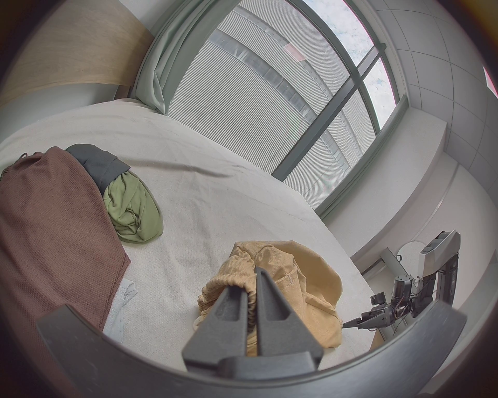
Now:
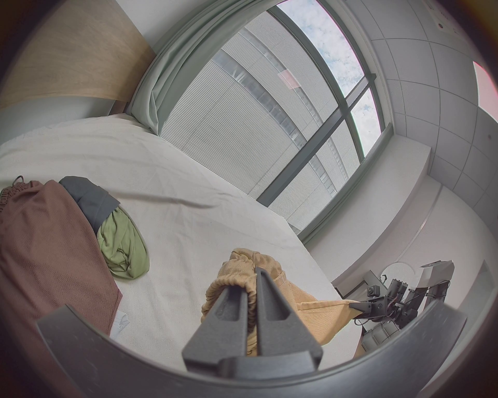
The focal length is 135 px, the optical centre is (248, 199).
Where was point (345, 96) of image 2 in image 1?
[356, 65]
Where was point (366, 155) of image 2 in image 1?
[381, 127]
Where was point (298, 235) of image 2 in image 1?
[314, 210]
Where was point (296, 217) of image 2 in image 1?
[311, 194]
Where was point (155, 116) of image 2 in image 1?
[160, 95]
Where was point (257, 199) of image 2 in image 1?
[272, 174]
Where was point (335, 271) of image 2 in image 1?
[353, 247]
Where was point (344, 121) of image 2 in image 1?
[356, 91]
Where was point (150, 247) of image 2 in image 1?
[164, 211]
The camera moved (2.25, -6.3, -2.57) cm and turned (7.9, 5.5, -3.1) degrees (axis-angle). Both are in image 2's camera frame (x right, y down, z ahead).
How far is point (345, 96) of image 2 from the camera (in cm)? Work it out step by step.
Match in image 1: (356, 65)
Lens distortion: too large to triangulate
Estimated depth: about 124.5 cm
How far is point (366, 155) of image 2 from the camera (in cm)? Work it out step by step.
Match in image 1: (381, 127)
Lens distortion: too large to triangulate
Estimated depth: about 176.9 cm
